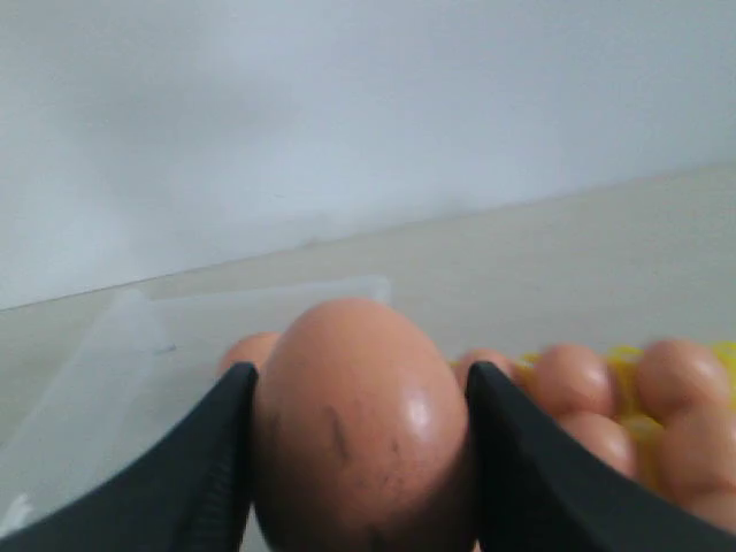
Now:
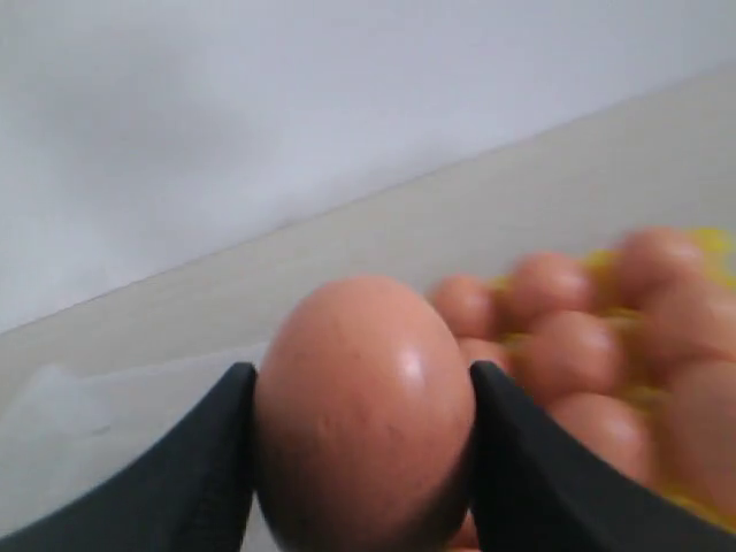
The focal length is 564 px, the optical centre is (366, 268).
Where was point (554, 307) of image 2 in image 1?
[577, 405]
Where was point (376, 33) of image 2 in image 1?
[429, 90]
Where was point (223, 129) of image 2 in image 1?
[264, 154]
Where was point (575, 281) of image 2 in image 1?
[598, 379]
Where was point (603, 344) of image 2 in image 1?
[622, 451]
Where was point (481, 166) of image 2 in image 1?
[506, 226]
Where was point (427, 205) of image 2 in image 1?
[449, 257]
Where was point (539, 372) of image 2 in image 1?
hidden
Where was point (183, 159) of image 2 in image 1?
[220, 175]
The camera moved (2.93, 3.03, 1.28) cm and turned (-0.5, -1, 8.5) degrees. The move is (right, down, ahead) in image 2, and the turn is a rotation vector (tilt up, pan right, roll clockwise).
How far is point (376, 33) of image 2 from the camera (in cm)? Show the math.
Same point in image 1: (429, 90)
Lens distortion: small
Corrected for the turn = (429, 90) rotated by (0.5, 1, -8.5) degrees = (412, 76)
Disparity in y = 76 - 33 = 43 px
Pixels from centre = 76 - 268 = -192 px
Depth = (focal length * move down - pixels from centre * move ahead) / disparity = (564 * 3.03 - (-192) * 1.28) / 43 = (1708.92 - (-245.76)) / 43 = 1954.68 / 43 = 45.5 cm
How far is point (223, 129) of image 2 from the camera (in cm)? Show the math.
Same point in image 1: (264, 154)
Lens distortion: small
Corrected for the turn = (264, 154) rotated by (0.5, 1, -8.5) degrees = (258, 165)
Disparity in y = 165 - 129 = 36 px
Pixels from centre = 165 - 268 = -103 px
Depth = (focal length * move down - pixels from centre * move ahead) / disparity = (564 * 3.03 - (-103) * 1.28) / 36 = (1708.92 - (-131.84)) / 36 = 1840.76 / 36 = 51.1 cm
